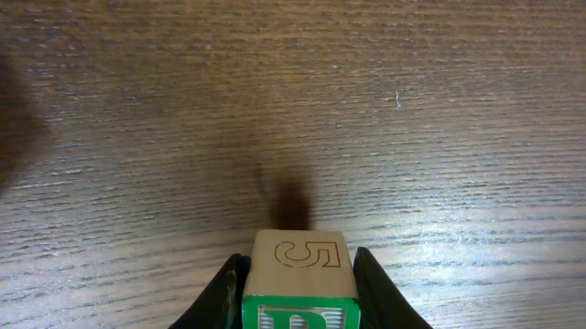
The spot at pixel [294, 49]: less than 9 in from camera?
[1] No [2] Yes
2

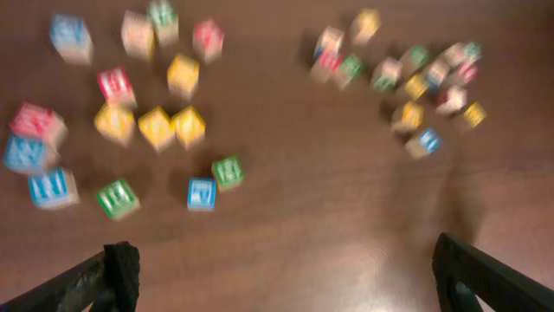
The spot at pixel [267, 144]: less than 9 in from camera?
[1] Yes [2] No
2

